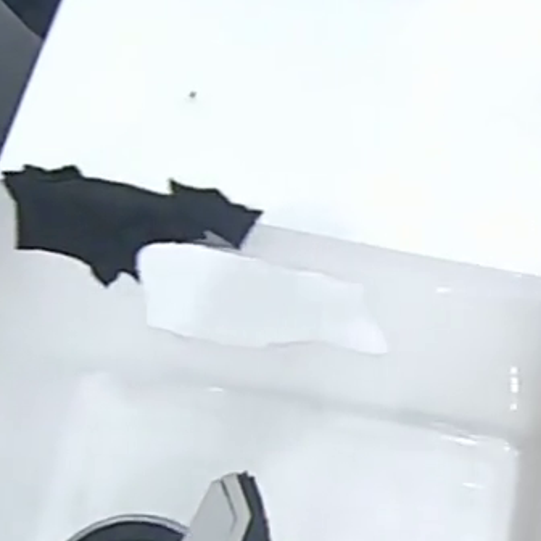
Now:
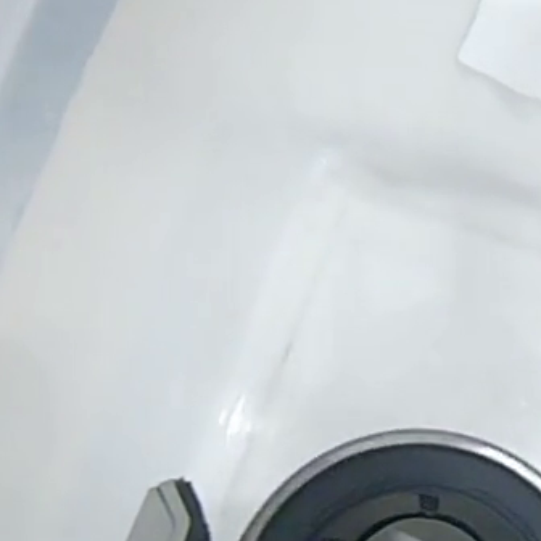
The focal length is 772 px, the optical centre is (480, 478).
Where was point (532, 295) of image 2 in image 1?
[227, 440]
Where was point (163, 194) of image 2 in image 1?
out of view
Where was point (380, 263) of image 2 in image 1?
[131, 436]
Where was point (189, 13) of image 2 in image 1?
out of view
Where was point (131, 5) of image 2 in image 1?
out of view
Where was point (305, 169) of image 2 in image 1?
[78, 388]
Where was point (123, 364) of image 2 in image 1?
out of view
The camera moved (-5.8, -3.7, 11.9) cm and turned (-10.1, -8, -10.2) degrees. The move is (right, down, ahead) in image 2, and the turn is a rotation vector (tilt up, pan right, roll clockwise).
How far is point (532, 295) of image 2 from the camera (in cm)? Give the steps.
In image 1: (227, 440)
Lens distortion: small
Without the rotation = (227, 440) rotated by (10.1, 8, 10.2) degrees = (359, 270)
Disparity in x = 359 - 532 = -173 px
Pixels from centre = 359 - 480 = -121 px
Depth = (focal length × move right - pixels from centre × move ahead) / disparity = (772 × (-5.8) - (-121) × 11.9) / (-173) = (-4477.6 - (-1439.9)) / (-173) = -3037.7 / (-173) = 17.6 cm
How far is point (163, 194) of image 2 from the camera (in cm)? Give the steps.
In image 1: out of view, so can't triangulate
Depth ≈ 17.0 cm
